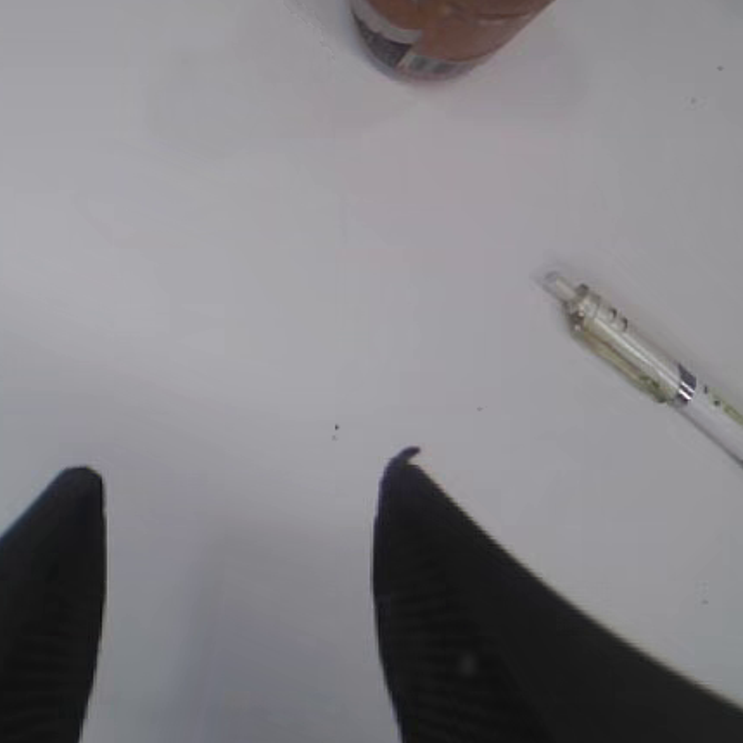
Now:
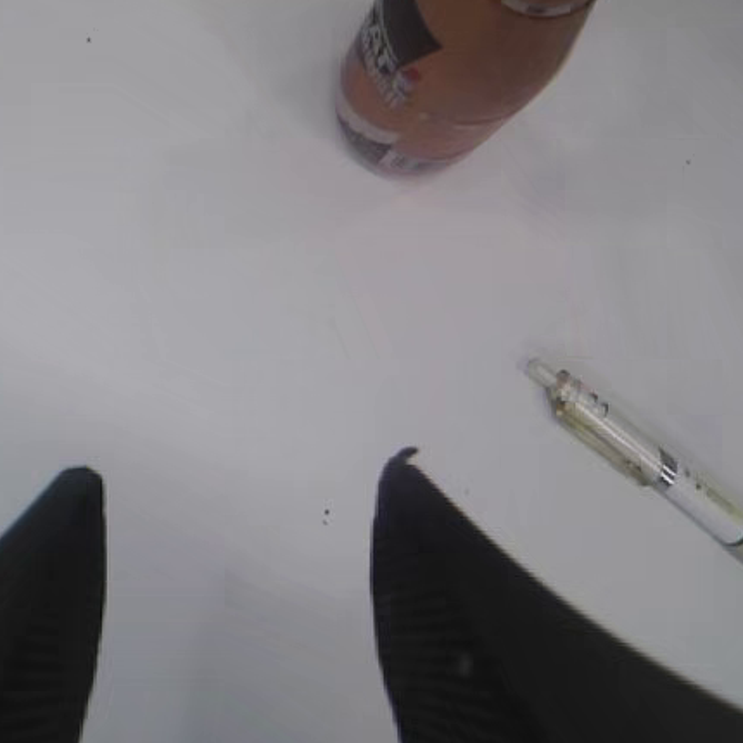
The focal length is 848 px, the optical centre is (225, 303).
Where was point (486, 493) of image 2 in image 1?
[498, 408]
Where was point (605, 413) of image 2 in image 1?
[624, 328]
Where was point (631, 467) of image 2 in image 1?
[648, 383]
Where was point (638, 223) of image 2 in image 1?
[667, 131]
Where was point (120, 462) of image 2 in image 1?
[125, 375]
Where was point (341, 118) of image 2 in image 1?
[357, 17]
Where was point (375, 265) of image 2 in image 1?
[390, 174]
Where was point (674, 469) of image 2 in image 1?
[693, 385]
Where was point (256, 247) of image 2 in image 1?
[266, 156]
